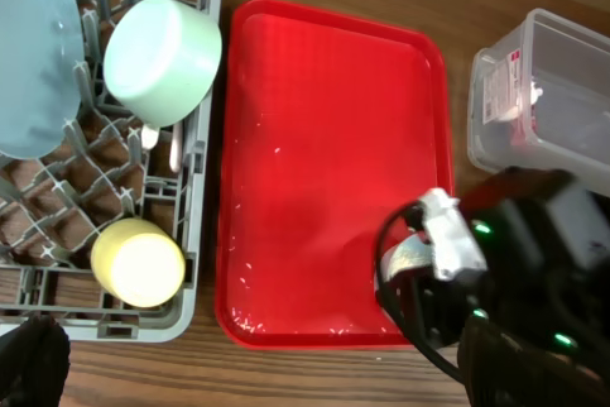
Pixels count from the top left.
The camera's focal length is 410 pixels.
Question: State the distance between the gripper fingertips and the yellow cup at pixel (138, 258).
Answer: Around 0.23 m.

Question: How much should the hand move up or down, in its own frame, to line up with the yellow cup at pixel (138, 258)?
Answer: Down: 0.11 m.

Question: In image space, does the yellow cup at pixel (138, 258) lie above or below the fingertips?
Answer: Above.

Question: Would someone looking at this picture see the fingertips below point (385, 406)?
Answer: No.

